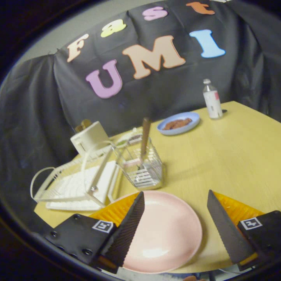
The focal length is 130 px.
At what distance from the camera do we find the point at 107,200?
287 mm

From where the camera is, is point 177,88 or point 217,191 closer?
point 217,191

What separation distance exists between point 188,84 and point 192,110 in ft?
0.67

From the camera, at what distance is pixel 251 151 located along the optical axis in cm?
21.5

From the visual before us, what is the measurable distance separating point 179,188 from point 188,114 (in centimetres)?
43.7

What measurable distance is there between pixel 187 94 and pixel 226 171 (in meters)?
0.69

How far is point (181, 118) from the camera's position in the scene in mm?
590

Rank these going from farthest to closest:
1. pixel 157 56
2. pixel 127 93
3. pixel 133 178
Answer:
1. pixel 127 93
2. pixel 157 56
3. pixel 133 178

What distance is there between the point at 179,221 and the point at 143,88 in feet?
2.85

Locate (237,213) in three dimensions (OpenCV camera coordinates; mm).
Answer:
(74, 71, 65)

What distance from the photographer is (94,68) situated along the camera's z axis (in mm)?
814

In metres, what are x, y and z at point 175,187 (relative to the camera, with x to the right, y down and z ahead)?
(0.068, 0.113, 0.243)

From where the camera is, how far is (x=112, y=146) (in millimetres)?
451

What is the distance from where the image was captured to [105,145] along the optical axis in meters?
0.71

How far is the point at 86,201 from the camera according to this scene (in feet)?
1.04

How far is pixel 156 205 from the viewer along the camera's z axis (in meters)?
0.22

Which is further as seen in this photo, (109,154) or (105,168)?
(105,168)

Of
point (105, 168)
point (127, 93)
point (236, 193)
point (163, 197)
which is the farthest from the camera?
point (127, 93)

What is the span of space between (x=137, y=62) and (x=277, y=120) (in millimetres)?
1069

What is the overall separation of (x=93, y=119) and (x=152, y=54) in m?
0.72

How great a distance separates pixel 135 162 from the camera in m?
0.28

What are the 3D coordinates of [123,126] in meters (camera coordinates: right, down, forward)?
(-0.142, -0.131, 1.007)

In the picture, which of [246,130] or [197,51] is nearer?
[246,130]
